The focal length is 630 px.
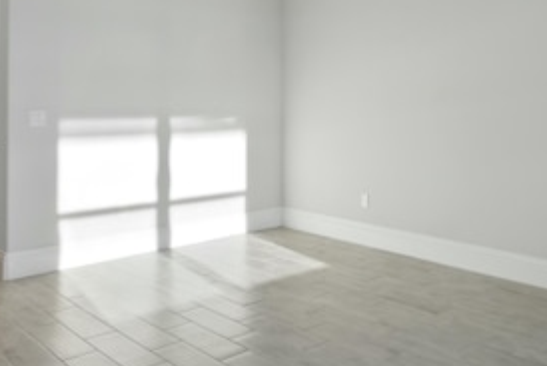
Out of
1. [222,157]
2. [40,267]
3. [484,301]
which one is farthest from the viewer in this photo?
[222,157]

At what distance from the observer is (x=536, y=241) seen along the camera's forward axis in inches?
165

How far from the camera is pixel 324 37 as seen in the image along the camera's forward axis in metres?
5.60

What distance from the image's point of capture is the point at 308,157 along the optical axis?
19.4ft

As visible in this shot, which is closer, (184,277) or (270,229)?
(184,277)

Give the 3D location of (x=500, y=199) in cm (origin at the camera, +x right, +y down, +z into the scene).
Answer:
(161, 11, 437)

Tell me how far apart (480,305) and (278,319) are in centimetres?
124

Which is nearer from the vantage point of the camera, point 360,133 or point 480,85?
point 480,85

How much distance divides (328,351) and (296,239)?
2.47 meters

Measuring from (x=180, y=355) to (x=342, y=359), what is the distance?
2.61 ft

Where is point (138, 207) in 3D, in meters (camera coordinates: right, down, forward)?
(-1.07, 0.17, 5.26)

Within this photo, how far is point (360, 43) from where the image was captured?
5.26 metres

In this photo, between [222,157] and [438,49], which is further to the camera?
[222,157]

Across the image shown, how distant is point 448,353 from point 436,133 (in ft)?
6.54

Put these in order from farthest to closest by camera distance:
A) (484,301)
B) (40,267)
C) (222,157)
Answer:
(222,157), (40,267), (484,301)

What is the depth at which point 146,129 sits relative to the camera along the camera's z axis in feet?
17.2

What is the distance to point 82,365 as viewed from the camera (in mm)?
3201

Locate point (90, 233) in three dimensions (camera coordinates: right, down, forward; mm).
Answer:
(-1379, 356, 5028)

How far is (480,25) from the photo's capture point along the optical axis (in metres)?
4.32

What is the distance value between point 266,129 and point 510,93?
2.51 m

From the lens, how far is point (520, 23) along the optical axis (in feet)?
13.4

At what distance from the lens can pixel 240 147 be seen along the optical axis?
586 cm

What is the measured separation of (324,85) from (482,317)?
269 cm
